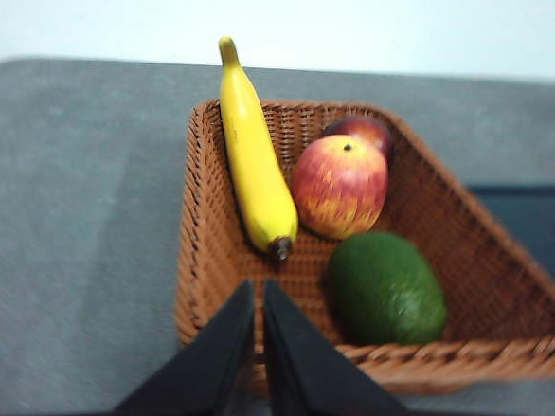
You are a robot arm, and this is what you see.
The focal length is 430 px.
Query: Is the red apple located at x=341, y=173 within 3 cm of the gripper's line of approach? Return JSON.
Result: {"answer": false}
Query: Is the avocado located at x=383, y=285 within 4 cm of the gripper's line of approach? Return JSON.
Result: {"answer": false}
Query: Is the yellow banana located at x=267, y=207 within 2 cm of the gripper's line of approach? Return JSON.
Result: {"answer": false}
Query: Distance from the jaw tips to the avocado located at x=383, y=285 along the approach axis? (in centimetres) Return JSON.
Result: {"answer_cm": 8.7}
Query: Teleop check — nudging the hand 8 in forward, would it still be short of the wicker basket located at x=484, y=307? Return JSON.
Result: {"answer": false}
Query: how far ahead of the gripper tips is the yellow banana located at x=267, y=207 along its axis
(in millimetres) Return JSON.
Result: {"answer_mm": 159}
